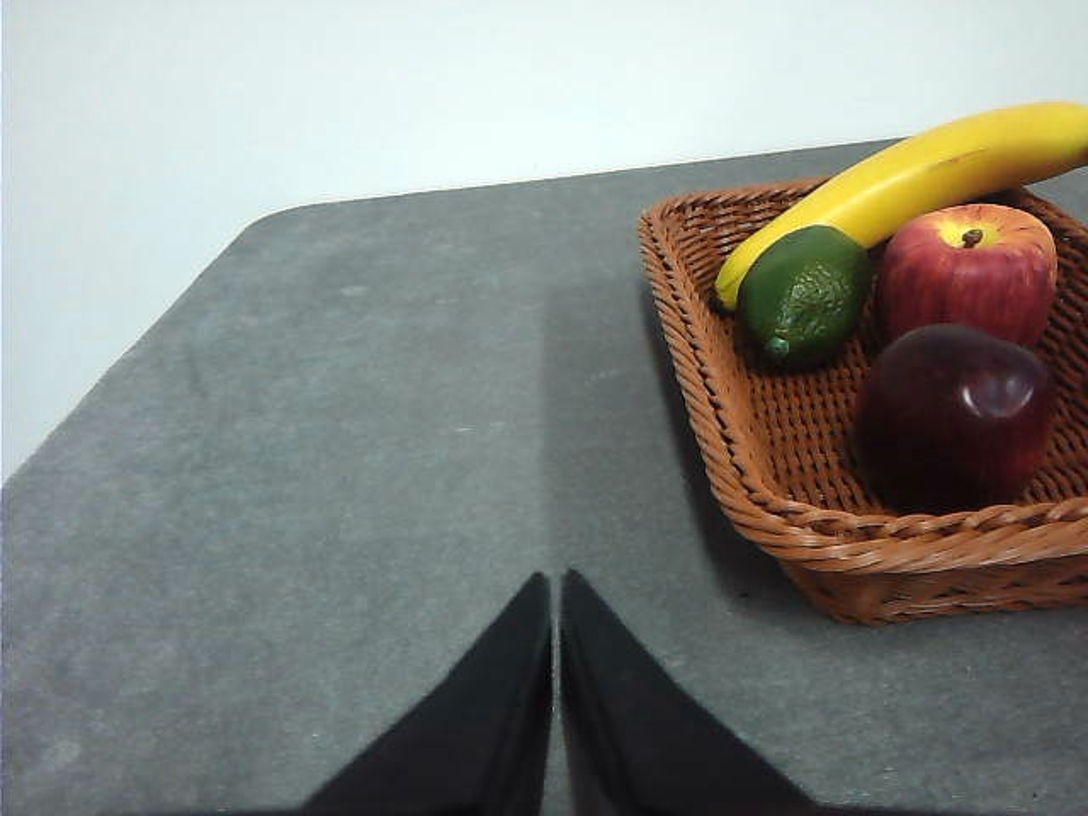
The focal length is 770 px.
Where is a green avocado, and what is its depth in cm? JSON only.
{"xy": [801, 291], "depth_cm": 33.8}
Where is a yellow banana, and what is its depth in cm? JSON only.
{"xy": [920, 181], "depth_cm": 38.0}
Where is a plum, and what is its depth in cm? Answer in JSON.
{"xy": [956, 413], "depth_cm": 24.4}
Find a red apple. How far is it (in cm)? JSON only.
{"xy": [966, 274], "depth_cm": 30.4}
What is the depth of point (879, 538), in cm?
20.4
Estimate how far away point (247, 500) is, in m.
0.344
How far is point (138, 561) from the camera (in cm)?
31.8
